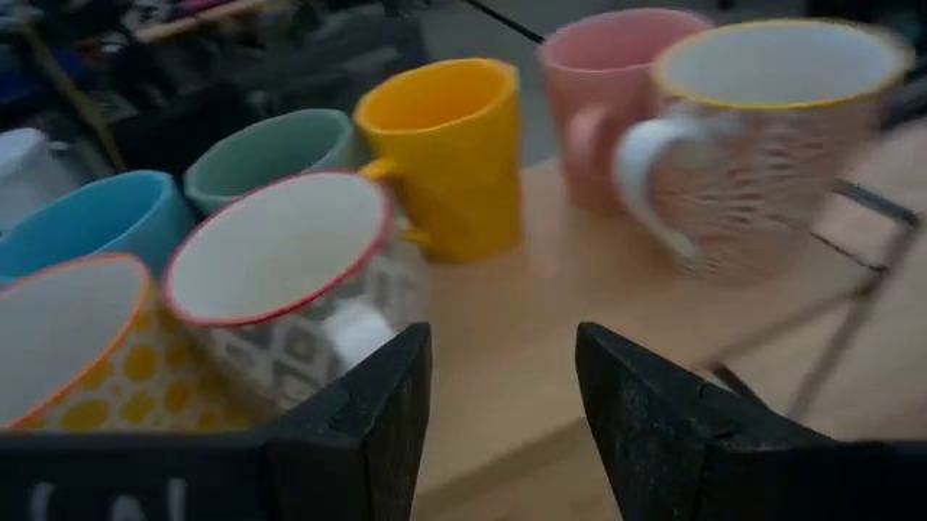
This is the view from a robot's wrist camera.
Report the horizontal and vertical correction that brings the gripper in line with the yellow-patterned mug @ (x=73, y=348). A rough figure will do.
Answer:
Translate 17 centimeters left and 4 centimeters down.
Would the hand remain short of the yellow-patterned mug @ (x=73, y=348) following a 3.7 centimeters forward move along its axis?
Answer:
yes
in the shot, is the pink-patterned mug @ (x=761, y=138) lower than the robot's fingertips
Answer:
No.
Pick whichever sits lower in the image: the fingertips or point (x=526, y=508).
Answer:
In the image, point (x=526, y=508) appears lower than the fingertips.
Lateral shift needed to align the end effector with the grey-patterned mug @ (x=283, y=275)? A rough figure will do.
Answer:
Best guess: 9 centimeters left.
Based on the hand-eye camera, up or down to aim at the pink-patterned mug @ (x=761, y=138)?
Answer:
It's up.
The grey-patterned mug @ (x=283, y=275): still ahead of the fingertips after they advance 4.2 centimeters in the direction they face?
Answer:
yes
